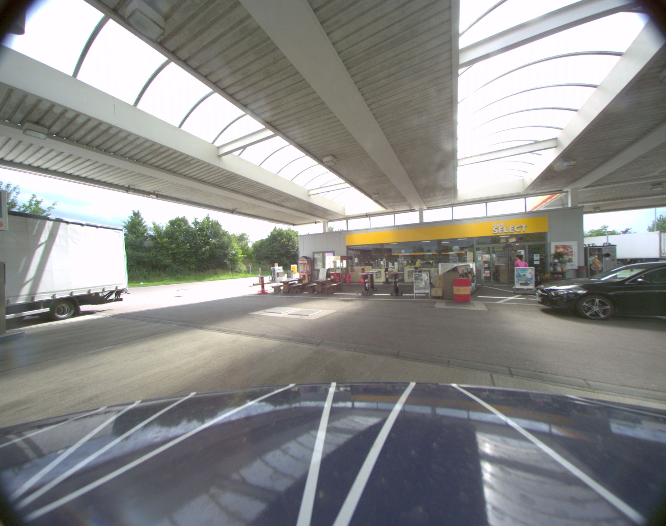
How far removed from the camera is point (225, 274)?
32478 millimetres

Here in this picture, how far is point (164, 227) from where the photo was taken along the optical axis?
29520mm

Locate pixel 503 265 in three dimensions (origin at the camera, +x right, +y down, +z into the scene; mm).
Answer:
(10630, 23, 14679)

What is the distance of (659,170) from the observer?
9.33m

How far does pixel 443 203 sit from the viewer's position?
45.2 ft

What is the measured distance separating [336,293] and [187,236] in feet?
85.5

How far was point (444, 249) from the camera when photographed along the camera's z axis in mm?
21849

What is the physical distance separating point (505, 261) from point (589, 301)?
31.4ft

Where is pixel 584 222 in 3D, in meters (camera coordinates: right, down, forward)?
(12.21, -2.10, 11.41)

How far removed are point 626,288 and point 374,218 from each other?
12533mm

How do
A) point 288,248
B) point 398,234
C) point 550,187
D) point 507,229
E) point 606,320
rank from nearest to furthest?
point 606,320 → point 550,187 → point 507,229 → point 398,234 → point 288,248

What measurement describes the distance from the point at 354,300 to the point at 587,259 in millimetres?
11584

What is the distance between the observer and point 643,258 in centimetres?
2650

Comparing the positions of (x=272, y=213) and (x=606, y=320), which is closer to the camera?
(x=606, y=320)

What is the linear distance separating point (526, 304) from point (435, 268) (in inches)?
251

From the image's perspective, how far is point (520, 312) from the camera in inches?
300

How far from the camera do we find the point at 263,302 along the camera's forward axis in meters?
12.0

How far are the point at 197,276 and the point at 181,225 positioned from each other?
6.72m

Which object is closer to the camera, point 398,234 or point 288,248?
point 398,234

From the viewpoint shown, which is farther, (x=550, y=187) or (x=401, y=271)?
(x=401, y=271)

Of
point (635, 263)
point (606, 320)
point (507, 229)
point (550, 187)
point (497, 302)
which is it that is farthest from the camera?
point (635, 263)

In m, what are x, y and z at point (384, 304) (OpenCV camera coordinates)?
(2.11, 1.63, 9.76)

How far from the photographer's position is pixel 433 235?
47.7 ft
